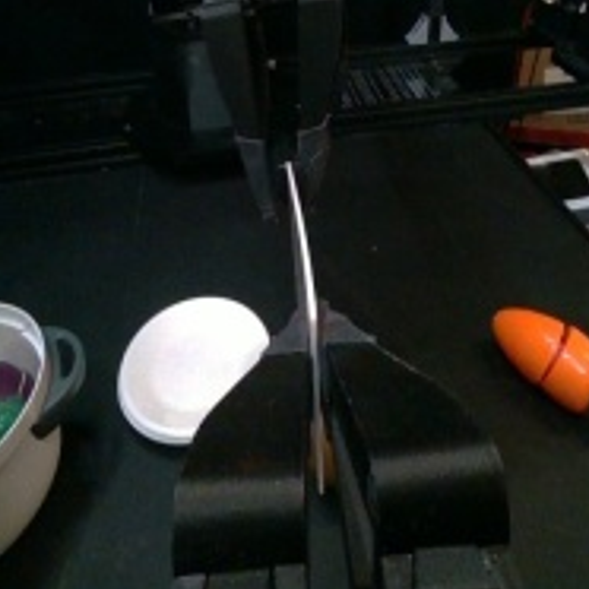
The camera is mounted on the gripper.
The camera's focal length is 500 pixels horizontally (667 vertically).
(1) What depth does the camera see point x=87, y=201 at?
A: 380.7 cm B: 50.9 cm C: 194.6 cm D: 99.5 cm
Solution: B
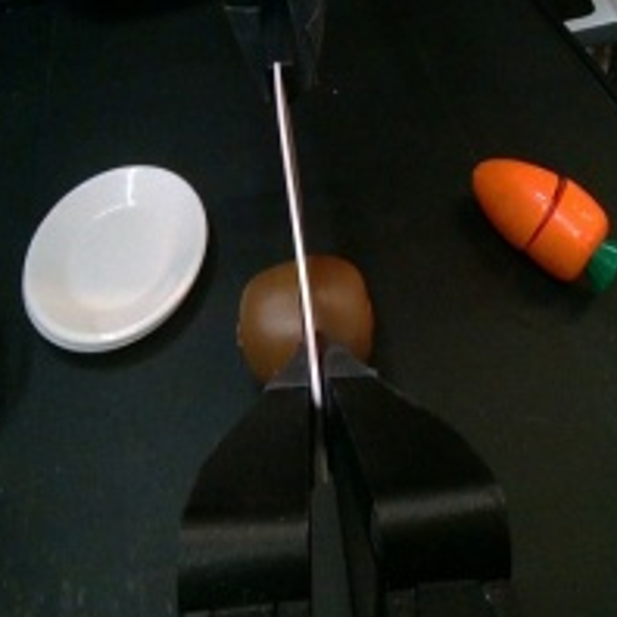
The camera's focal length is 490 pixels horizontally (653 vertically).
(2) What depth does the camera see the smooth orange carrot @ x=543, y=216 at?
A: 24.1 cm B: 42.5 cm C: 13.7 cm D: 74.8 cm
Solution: A
